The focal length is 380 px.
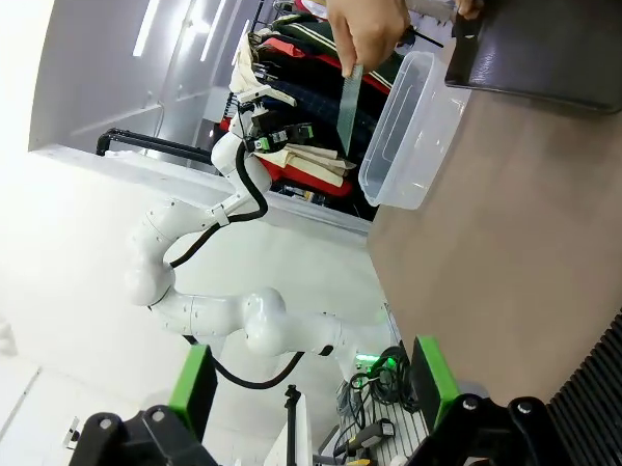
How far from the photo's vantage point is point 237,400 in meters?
2.49

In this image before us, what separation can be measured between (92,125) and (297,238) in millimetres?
1911

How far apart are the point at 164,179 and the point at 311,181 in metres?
0.85

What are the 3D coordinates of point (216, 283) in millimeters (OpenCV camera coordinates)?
(-545, 292, 2100)

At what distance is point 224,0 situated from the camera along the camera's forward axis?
189.99 inches

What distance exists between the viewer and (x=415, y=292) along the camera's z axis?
66.8cm

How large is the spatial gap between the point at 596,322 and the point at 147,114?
4148 millimetres

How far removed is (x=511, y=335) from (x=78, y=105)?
2767mm

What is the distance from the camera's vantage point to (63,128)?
2.07m

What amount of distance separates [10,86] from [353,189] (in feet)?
7.14

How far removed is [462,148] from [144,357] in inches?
97.19

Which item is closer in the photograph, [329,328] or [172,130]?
[329,328]

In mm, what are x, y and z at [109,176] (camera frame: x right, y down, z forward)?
(-1101, -313, 1832)

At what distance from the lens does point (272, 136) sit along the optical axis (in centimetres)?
76.1

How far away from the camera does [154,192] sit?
1.87 meters

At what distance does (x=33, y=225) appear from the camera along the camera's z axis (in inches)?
76.02

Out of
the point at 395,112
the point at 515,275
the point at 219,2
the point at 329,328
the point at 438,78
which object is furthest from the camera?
the point at 219,2

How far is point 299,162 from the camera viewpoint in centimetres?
198.0

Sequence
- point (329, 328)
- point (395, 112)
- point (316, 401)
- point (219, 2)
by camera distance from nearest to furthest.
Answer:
point (395, 112) → point (329, 328) → point (316, 401) → point (219, 2)

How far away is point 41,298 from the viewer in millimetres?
2151

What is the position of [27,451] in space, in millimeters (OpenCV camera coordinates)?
(-1990, 1524, 1732)

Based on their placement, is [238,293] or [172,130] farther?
[172,130]

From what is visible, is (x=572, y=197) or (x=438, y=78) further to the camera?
(x=438, y=78)
